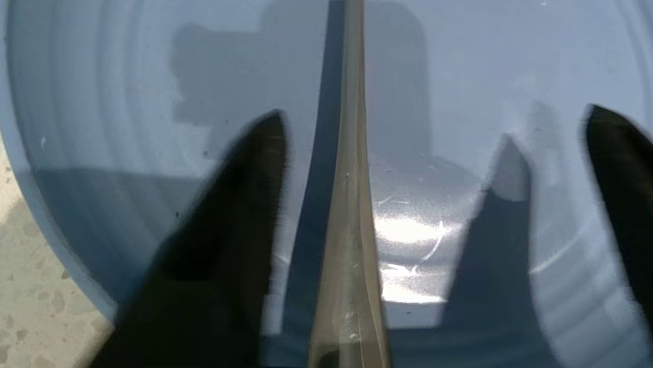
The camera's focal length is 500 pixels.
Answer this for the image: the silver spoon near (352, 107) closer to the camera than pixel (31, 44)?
no
